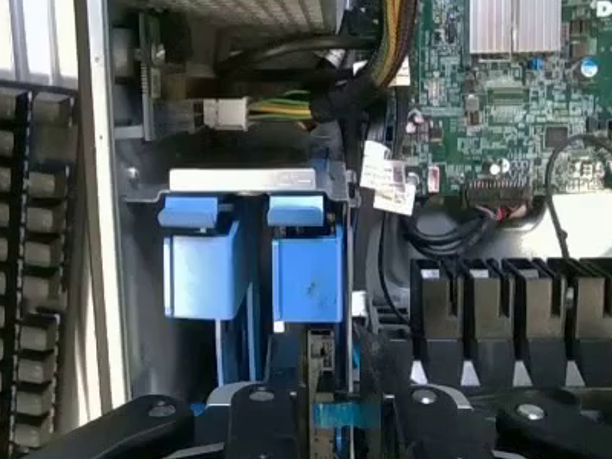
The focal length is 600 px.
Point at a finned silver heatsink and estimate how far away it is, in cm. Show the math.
Pixel: (516, 6)
Opposite edges: (470, 6), (560, 6)
Size in the image = 560 - 470 = 90 px
Actual size ~ 4.3 cm
Depth = focal length * actual size / size in the image = 600 * 4.3 / 90 = 28.7 cm
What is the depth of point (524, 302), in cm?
24.4
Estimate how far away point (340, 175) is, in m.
0.22
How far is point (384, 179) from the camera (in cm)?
25.5
